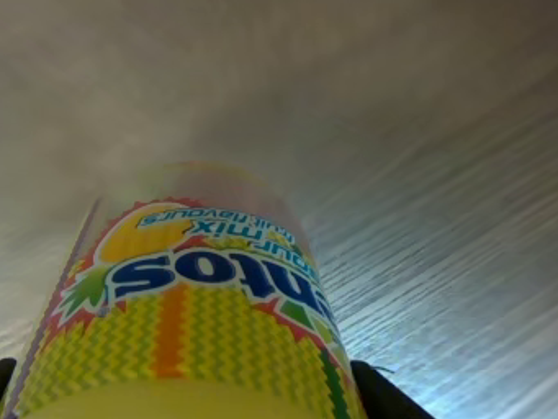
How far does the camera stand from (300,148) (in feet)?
0.671

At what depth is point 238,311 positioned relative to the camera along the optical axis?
2.98 inches

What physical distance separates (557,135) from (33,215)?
220 mm

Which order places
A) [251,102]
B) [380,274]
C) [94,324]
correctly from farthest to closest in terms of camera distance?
[380,274]
[251,102]
[94,324]

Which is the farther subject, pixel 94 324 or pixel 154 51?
pixel 154 51

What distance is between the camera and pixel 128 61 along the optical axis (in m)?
0.177

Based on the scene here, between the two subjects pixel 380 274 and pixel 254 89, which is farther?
pixel 380 274

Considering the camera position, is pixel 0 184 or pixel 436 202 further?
pixel 436 202

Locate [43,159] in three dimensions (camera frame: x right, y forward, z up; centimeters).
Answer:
(-7.9, 16.8, 1.7)

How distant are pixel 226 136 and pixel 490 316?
14.0cm

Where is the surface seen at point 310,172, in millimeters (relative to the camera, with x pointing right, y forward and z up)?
(11, 207, 14)

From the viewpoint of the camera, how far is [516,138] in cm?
24.3

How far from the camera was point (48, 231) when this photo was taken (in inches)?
6.72

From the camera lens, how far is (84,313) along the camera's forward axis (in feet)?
0.245

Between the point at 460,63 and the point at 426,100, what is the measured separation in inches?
0.88

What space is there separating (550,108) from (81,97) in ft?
0.648

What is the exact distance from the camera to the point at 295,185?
20.5cm

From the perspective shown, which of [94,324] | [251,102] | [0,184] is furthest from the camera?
[251,102]

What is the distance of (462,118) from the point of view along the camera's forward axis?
23.2 cm

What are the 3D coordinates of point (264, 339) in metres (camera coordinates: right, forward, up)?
(-0.002, 0.073, -0.018)

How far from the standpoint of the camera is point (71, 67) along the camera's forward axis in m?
0.170

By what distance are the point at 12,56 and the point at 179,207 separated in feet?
0.343
